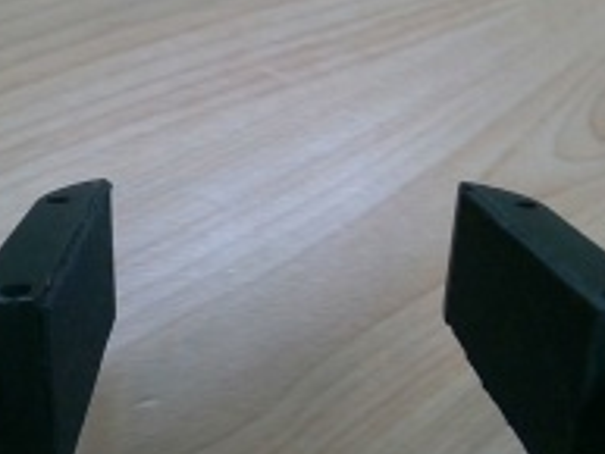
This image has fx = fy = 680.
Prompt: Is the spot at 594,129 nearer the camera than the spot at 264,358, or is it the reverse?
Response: The spot at 264,358

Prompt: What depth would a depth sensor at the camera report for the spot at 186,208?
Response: About 13.9 cm

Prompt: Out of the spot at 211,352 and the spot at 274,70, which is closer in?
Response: The spot at 211,352

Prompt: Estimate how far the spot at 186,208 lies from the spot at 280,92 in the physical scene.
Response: About 4.2 cm

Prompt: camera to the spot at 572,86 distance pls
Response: About 19.0 cm

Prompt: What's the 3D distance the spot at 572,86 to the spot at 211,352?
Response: About 12.6 cm

